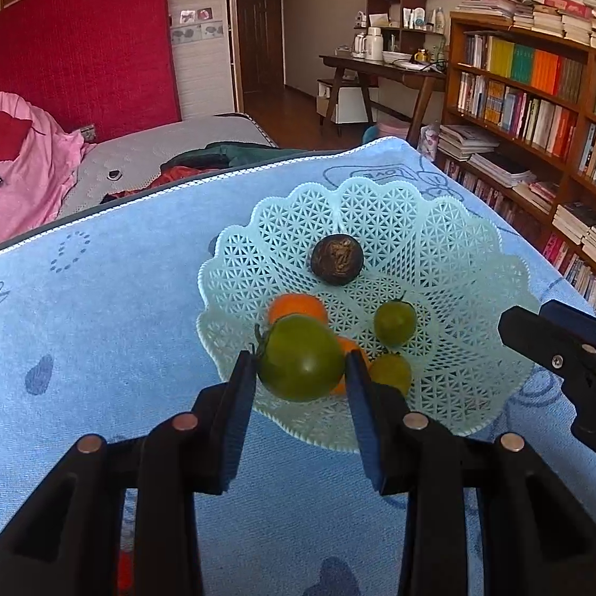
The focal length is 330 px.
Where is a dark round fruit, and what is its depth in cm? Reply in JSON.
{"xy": [336, 259], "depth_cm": 24.4}
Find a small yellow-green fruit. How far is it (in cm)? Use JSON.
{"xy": [391, 371], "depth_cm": 17.6}
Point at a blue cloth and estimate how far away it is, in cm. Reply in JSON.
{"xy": [63, 323], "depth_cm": 23.0}
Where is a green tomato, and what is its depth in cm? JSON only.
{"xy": [395, 323], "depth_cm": 20.4}
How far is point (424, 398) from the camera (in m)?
0.180
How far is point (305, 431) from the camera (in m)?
0.133
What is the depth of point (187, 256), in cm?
29.4
